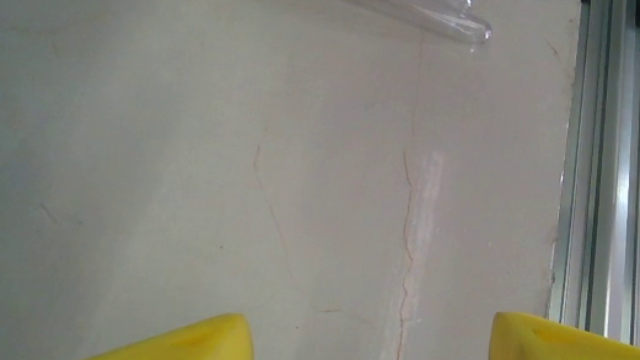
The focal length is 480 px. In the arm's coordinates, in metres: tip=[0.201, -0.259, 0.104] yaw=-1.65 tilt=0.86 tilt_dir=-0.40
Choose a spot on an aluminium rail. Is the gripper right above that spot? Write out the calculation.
Aluminium rail: at (608, 172)
Spot straight below the gripper: (285, 338)
Error right in the picture ≈ 0.169 m
Error up in the picture ≈ 0.081 m
Picture right, in the arm's axes = (cos(yaw), sin(yaw)) = (cos(-1.65), sin(-1.65)) = (-0.079, -0.997)
Picture up, in the arm's axes = (-sin(yaw), cos(yaw)) = (0.997, -0.079)
Move = error right × picture right + error up × picture up = 0.169 × (-0.079, -0.997) + 0.081 × (0.997, -0.079) = (0.067, -0.175) m
Goal = tip + move = (0.201, -0.259) + (0.067, -0.175) = (0.268, -0.434) m
Distance to move = √(0.067² + (-0.175)²) = 0.187 m
Lined up (within 0.02 m)? 0.187 ≥ 0.02, so no
